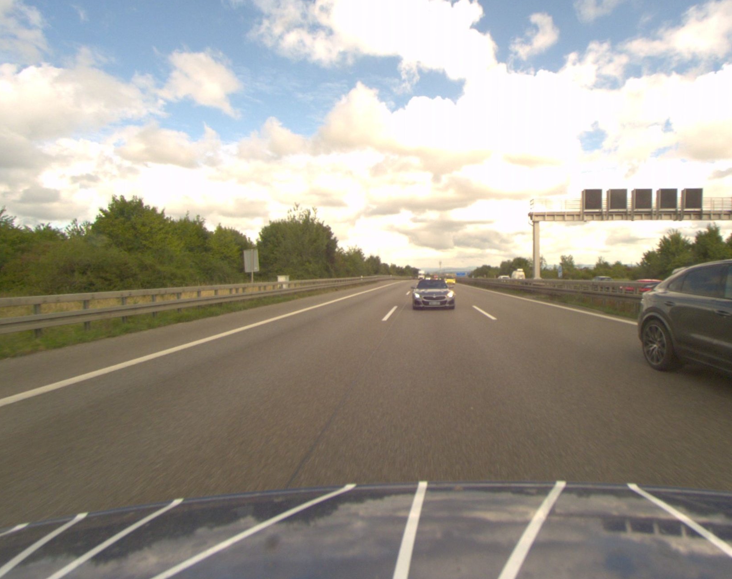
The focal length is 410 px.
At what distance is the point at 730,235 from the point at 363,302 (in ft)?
183

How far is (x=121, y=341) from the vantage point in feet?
39.1

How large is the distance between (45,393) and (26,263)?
3086 centimetres

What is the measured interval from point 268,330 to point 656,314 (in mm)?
10417

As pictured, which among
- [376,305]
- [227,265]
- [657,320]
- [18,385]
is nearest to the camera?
[657,320]

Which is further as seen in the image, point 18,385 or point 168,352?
point 168,352

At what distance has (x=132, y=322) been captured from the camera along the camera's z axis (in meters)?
13.9

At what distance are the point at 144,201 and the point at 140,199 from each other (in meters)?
0.75

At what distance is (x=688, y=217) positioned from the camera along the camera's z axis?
2764 centimetres

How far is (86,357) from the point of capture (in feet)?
31.7

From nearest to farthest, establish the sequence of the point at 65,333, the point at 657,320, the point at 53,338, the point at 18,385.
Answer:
the point at 657,320 < the point at 18,385 < the point at 53,338 < the point at 65,333

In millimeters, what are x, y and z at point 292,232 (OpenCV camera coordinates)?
(-7394, -6083, 45160)

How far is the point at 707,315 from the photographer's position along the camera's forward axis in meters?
4.92

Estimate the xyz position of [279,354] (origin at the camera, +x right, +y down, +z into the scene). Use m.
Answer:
(-1.72, 1.36, 8.99)

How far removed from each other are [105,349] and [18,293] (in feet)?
63.3

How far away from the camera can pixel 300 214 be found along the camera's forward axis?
1780 inches

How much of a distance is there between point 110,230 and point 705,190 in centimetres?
4179

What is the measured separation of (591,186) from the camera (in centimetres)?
2827

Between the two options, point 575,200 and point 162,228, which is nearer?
point 575,200

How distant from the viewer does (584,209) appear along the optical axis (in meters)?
28.6

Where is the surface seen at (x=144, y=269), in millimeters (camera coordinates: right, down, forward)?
(-13544, -1292, 28022)

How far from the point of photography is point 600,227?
28.6 metres

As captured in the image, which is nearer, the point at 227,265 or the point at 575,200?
the point at 575,200
